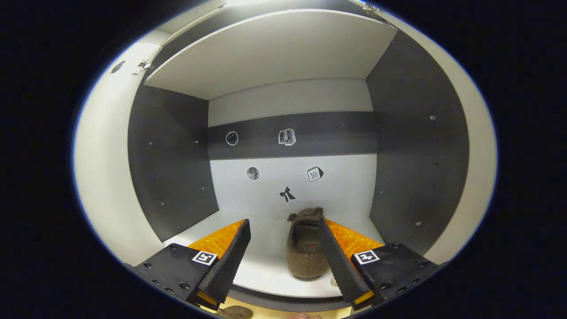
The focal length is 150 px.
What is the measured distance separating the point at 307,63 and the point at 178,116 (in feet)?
1.17

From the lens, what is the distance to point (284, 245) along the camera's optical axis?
26.3 cm

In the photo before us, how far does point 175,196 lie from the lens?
0.905 ft

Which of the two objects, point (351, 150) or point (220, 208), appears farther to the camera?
point (220, 208)

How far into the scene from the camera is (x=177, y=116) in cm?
28.4

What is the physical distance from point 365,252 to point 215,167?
45.9 cm

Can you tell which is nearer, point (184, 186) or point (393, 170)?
point (393, 170)

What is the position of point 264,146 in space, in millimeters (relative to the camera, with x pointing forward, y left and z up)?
(379, 55, 49)

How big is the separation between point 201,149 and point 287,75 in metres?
0.35

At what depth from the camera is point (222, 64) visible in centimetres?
20.4

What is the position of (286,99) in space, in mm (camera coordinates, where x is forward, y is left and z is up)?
(348, -7, 192)

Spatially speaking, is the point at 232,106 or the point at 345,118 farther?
the point at 232,106

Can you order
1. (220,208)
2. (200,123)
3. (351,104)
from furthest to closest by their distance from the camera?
1. (220,208)
2. (200,123)
3. (351,104)

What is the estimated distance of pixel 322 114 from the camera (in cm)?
33.3

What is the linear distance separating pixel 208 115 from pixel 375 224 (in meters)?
0.62

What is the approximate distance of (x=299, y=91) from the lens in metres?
0.34

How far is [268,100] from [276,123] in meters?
0.08

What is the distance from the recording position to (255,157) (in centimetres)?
38.9

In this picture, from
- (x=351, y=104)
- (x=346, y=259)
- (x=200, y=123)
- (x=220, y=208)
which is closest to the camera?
(x=346, y=259)

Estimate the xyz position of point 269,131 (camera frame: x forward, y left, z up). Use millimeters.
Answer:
(370, 39, 96)

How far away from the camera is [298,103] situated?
34.2 centimetres

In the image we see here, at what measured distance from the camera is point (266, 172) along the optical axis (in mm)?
388

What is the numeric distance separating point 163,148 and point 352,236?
398mm
